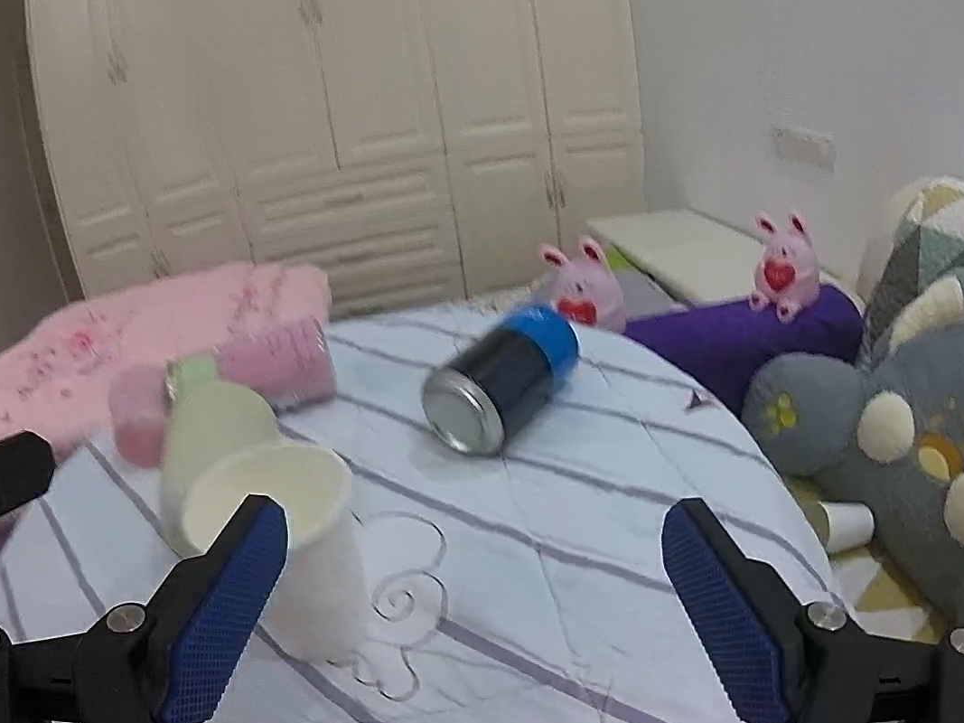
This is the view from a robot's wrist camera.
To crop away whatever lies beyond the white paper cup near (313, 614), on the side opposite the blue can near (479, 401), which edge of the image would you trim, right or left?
Left
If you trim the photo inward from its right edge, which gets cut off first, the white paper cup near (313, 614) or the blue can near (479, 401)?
The blue can
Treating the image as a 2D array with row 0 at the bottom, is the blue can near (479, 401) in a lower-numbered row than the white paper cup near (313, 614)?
No
